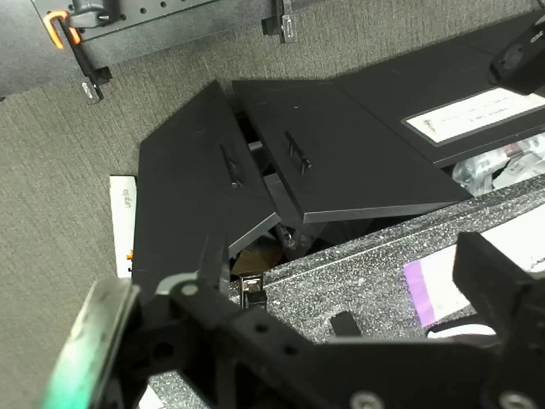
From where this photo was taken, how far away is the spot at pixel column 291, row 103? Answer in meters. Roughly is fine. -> 1.12 m.
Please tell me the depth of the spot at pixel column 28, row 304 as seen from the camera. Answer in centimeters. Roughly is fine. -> 158 cm.
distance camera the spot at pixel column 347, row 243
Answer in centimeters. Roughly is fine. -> 69 cm.
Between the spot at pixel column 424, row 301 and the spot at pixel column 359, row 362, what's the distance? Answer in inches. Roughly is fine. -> 29 in.
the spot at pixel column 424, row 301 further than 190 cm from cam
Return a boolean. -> False
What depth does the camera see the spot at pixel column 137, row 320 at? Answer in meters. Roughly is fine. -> 0.10 m.
